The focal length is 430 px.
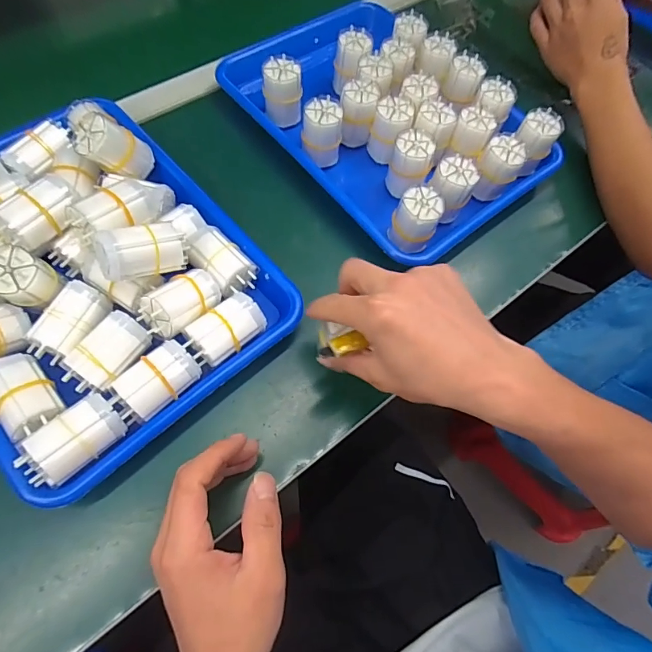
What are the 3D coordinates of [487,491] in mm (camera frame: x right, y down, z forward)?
(396, 405, 1057)

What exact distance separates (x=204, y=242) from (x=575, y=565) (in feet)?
3.567

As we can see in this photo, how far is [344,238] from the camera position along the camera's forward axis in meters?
0.430

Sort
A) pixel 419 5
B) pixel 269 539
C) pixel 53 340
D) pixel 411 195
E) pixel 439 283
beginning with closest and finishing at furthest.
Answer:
pixel 269 539
pixel 439 283
pixel 53 340
pixel 411 195
pixel 419 5

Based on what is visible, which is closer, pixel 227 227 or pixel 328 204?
pixel 227 227

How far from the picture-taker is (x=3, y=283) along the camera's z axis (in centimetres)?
31.3

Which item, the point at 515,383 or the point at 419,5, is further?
the point at 419,5

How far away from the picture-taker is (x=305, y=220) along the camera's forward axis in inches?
16.98

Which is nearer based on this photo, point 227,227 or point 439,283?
point 439,283

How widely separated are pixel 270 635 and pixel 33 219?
335 millimetres

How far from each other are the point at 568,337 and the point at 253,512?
523mm

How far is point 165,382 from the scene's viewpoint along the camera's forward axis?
1.033 feet

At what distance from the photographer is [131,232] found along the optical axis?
0.315 metres

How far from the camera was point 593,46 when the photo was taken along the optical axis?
47.4 cm

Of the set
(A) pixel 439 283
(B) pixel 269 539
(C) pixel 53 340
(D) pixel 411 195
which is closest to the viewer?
(B) pixel 269 539

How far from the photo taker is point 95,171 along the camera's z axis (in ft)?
1.299

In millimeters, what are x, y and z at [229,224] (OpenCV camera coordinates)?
(-87, -92, 388)

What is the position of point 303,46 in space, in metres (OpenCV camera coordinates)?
(-0.027, -0.345, 0.532)

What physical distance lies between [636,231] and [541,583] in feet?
1.164

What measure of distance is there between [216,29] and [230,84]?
1.570 feet

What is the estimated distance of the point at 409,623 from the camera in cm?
38.8

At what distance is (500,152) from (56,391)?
0.435 metres

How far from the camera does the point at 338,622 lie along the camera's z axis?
0.419m
